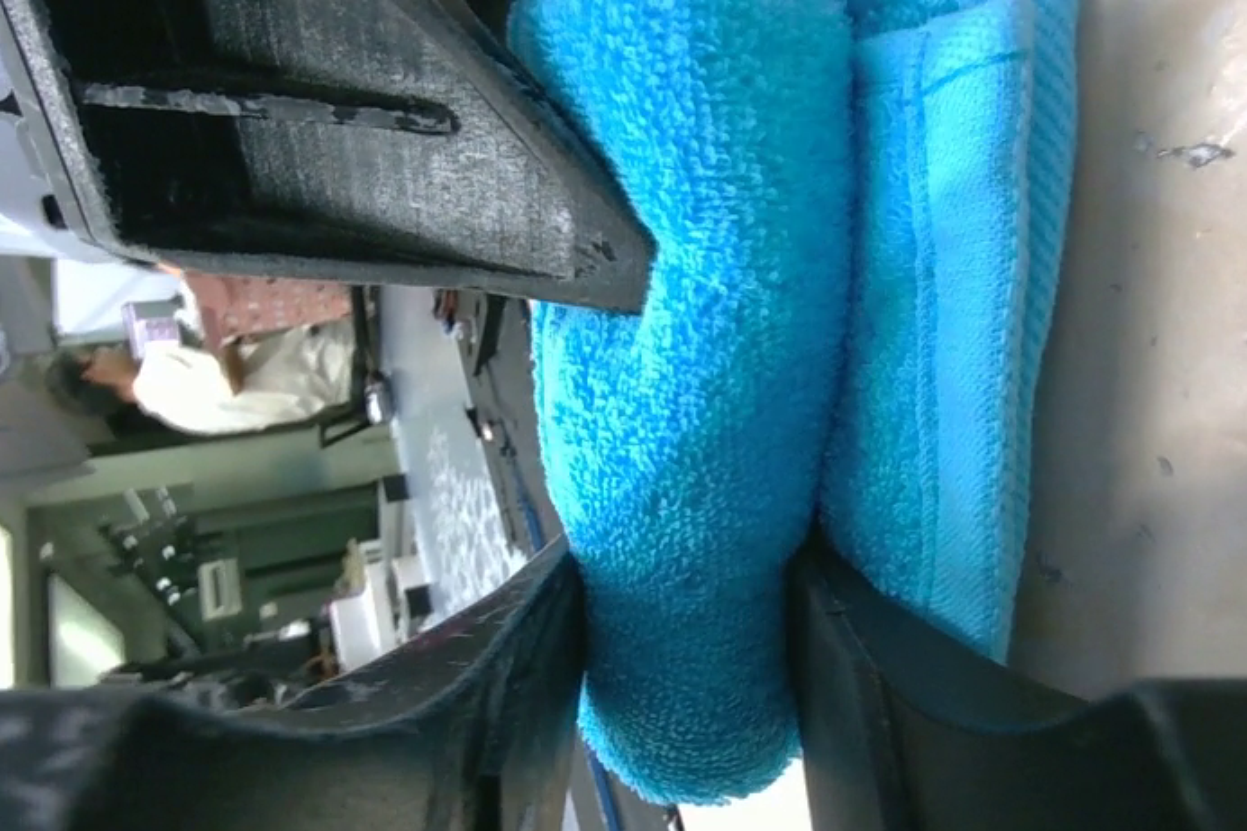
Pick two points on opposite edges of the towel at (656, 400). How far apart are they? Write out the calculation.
Real size ≈ 4.7 cm
Edge pixels: (537, 403), (833, 398)
Size in pixels = √((833 - 537)² + (403 - 398)²) = 296 px
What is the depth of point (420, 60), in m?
0.100
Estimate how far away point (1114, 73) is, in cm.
8.4
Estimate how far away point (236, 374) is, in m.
2.785
